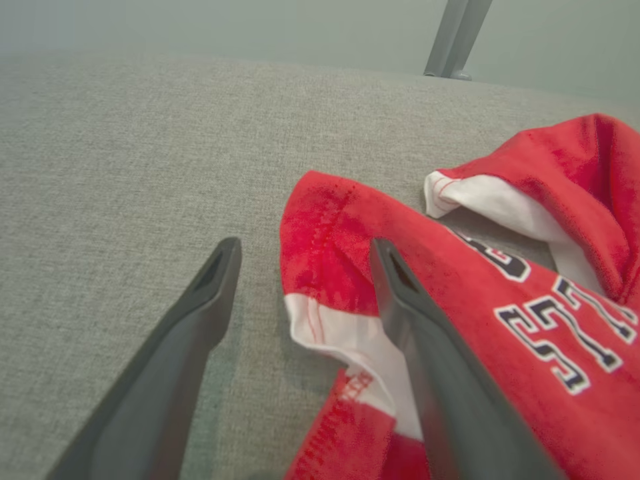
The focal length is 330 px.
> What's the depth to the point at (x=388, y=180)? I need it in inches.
7 in.
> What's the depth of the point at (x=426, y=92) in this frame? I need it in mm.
Around 246 mm.
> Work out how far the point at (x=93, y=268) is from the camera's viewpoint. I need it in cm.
The depth is 13 cm.
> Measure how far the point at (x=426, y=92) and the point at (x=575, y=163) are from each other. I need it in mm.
About 121 mm apart.
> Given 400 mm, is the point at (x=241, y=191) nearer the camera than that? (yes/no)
yes
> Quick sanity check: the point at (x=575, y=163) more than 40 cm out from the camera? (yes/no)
no
